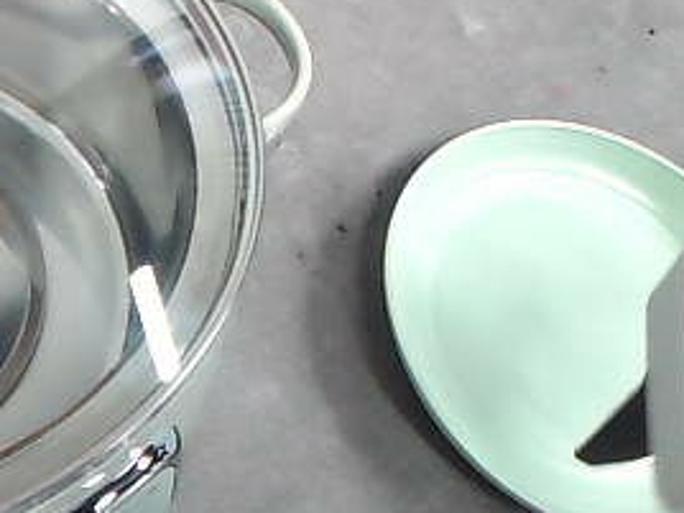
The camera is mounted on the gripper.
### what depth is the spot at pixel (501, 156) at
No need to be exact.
Approx. 546 millimeters.

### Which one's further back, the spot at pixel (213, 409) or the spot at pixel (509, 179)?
The spot at pixel (509, 179).

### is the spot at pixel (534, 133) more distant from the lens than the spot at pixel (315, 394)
Yes.

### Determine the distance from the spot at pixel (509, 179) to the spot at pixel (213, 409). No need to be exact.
Approx. 192 millimeters.

